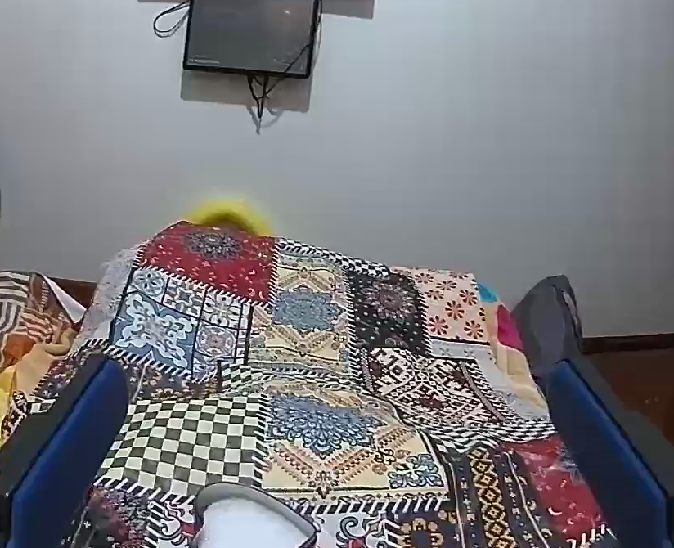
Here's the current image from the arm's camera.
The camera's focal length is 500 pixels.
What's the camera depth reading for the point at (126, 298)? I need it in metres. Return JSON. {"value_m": 0.74}
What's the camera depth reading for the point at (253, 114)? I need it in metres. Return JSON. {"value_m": 1.53}
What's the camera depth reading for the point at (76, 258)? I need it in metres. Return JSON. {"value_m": 1.64}
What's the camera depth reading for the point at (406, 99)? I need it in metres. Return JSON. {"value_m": 1.56}
